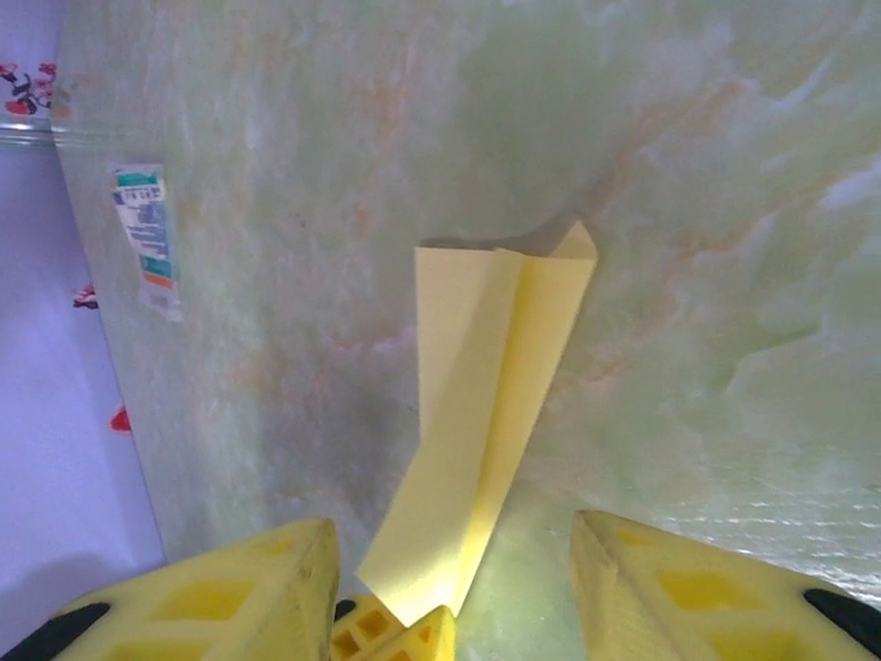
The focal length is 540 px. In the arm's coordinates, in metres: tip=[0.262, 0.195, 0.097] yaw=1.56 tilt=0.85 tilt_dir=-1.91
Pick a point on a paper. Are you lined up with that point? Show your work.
Paper: at (489, 372)
Going straight down, the gripper lands at: (676, 417)
Offset right in the picture ≈ -0.066 m
Offset up in the picture ≈ 0.002 m
Picture right, in the arm's axes = (cos(yaw), sin(yaw)) = (cos(1.56), sin(1.56)) = (0.011, 1.000)
Picture up, in the arm's axes = (-sin(yaw), cos(yaw)) = (-1.000, 0.011)
Move = offset right × picture right + offset up × picture up = -0.066 × (0.011, 1.000) + 0.002 × (-1.000, 0.011) = (-0.003, -0.066) m
Target = tip + move = (0.262, 0.195) + (-0.003, -0.066) = (0.259, 0.129) m
Length of the move = √((-0.003)² + (-0.066)²) = 0.066 m
Lined up (within 0.02 m)? 0.066 ≥ 0.02, so no
